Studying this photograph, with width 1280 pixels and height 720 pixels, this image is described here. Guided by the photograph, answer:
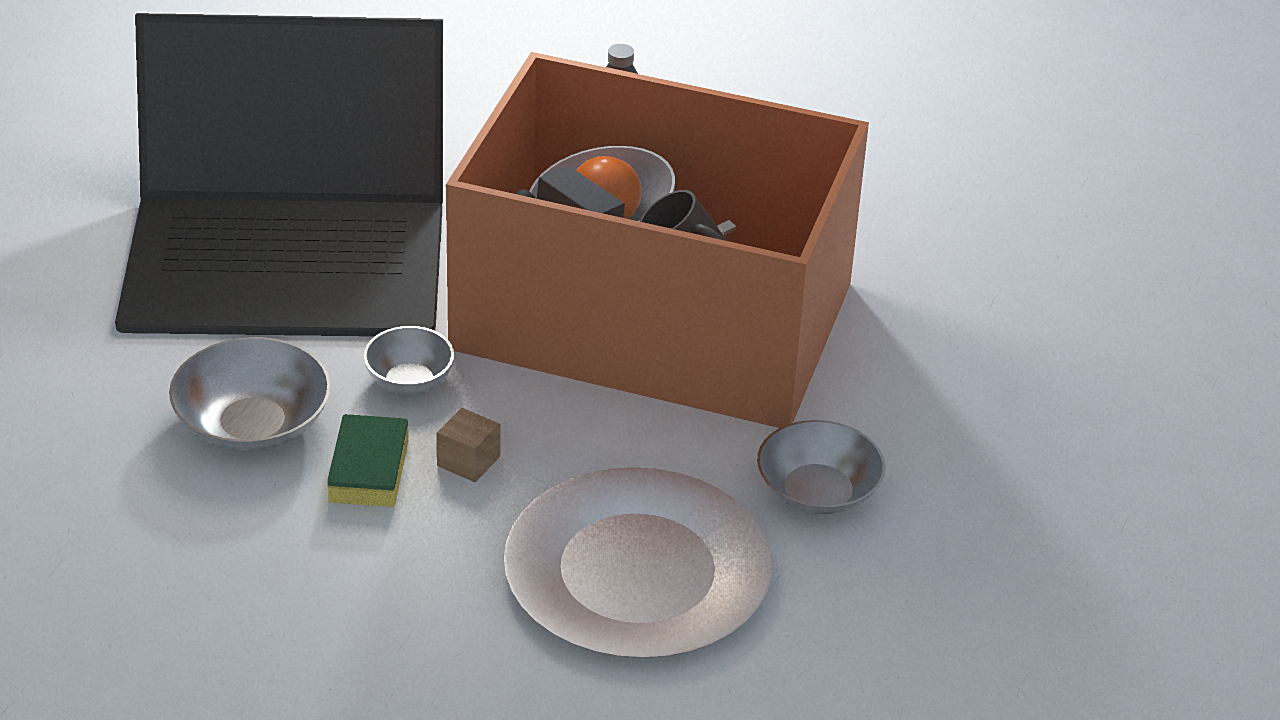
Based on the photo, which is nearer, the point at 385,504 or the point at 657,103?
the point at 385,504

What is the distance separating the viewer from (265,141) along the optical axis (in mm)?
2912

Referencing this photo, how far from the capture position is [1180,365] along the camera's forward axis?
2785 mm

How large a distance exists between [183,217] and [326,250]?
0.174 meters

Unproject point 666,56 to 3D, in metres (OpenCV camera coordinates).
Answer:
(0.033, -0.378, 3.207)

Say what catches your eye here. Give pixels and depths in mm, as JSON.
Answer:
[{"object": "bowl", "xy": [821, 466], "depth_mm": 2634}]

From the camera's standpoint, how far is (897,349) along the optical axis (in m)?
2.788

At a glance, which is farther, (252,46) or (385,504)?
(252,46)

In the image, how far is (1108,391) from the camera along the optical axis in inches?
108.15

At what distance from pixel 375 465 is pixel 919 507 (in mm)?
549

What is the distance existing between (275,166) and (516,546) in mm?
642

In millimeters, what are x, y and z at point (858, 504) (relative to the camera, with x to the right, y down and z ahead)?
(218, 144, 2562)

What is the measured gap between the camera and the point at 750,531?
254.3cm

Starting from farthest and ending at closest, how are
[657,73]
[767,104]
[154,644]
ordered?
1. [657,73]
2. [767,104]
3. [154,644]

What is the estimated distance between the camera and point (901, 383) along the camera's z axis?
274.5 centimetres

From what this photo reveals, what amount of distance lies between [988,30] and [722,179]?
61.7cm

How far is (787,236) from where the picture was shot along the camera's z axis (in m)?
2.846

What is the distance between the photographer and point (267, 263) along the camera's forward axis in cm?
284.1
